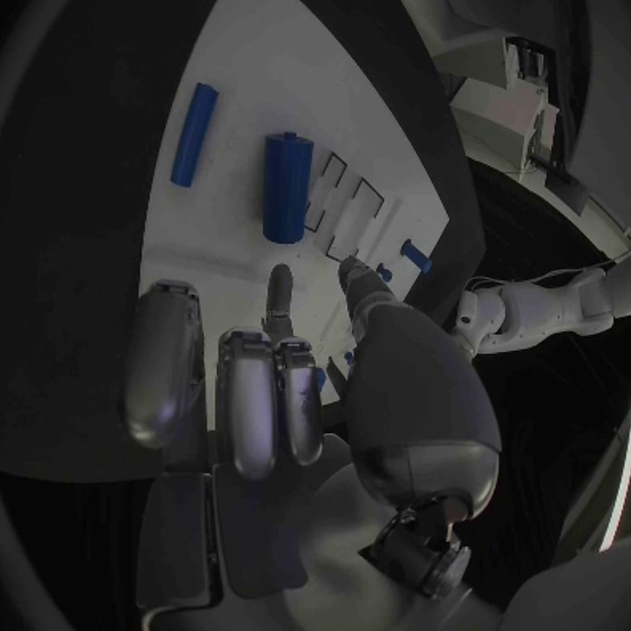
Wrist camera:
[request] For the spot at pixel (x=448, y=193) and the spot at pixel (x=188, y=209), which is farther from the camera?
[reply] the spot at pixel (x=448, y=193)
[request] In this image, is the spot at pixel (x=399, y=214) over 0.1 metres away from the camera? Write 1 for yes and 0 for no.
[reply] 1
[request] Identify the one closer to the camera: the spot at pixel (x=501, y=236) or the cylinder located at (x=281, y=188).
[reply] the cylinder located at (x=281, y=188)
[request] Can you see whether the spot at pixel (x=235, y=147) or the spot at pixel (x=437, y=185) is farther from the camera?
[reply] the spot at pixel (x=437, y=185)
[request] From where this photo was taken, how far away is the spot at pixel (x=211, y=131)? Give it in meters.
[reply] 0.110 metres
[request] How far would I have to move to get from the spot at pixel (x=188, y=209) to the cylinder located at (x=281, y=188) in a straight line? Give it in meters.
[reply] 0.067 metres
